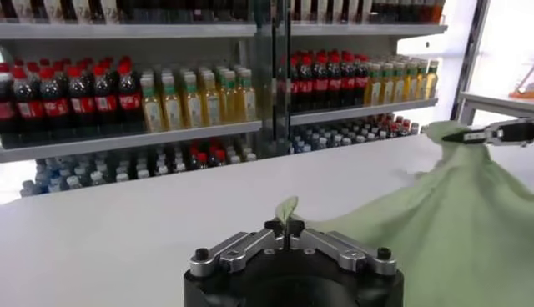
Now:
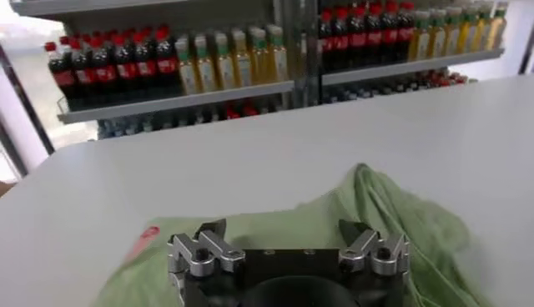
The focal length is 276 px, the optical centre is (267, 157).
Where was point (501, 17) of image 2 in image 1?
[434, 73]
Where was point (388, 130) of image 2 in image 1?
[377, 181]
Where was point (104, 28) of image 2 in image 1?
[54, 57]
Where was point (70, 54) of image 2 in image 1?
[10, 84]
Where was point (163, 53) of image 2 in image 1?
[127, 89]
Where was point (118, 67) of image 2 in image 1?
[72, 101]
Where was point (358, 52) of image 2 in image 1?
[321, 96]
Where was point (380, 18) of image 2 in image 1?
[340, 67]
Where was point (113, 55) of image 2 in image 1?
[68, 88]
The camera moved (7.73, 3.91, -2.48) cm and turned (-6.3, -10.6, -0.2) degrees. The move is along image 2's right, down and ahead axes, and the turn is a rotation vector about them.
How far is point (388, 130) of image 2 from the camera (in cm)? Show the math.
Same point in image 1: (377, 181)
Lens distortion: small
Without the rotation = (377, 181) rotated by (6.3, 10.6, 0.2) degrees = (441, 152)
Shift in x = 441 - 388 = 53 px
Pixels from centre = 441 - 267 = 174 px
Depth = (focal length * move right - pixels from centre * move ahead) / shift = (276 * 7.73 - 174 * (-2.48)) / 53 = (2133.48 - (-431.52)) / 53 = 2565 / 53 = 48.4 cm
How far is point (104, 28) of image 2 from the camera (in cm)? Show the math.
Same point in image 1: (54, 57)
Lens distortion: small
Without the rotation = (54, 57) rotated by (6.3, 10.6, 0.2) degrees = (119, 34)
Shift in x = 119 - 104 = 15 px
Pixels from centre = 119 - 267 = -148 px
Depth = (focal length * move right - pixels from centre * move ahead) / shift = (276 * 7.73 - (-148) * (-2.48)) / 15 = (2133.48 - 367.04) / 15 = 1766.44 / 15 = 117.8 cm
